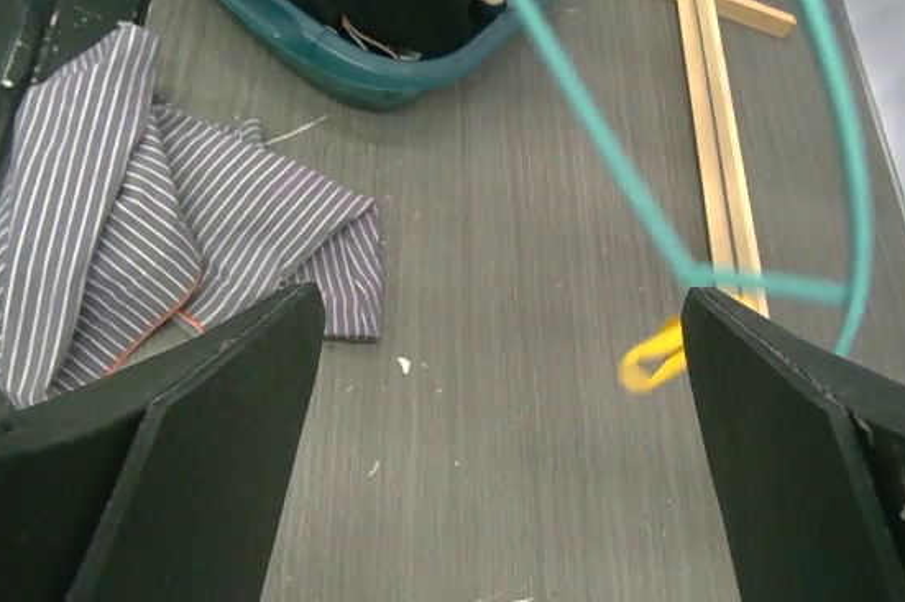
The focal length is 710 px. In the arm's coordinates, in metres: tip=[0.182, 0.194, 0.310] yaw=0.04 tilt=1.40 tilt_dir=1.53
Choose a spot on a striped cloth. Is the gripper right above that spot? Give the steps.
Striped cloth: at (160, 220)
Where the gripper would land: (270, 493)
Offset right in the picture ≈ -0.083 m
Offset up in the picture ≈ 0.125 m
Picture right, in the arm's axes = (cos(yaw), sin(yaw)) = (cos(0.04), sin(0.04)) = (0.999, 0.040)
Picture up, in the arm's axes = (-sin(yaw), cos(yaw)) = (-0.040, 0.999)
Move = offset right × picture right + offset up × picture up = -0.083 × (0.999, 0.040) + 0.125 × (-0.040, 0.999) = (-0.088, 0.122) m
New position = tip + move = (0.182, 0.194) + (-0.088, 0.122) = (0.094, 0.316) m
Length of the move = √((-0.088)² + 0.122²) = 0.150 m
Lined up (within 0.02 m)? 0.150 ≥ 0.02, so no
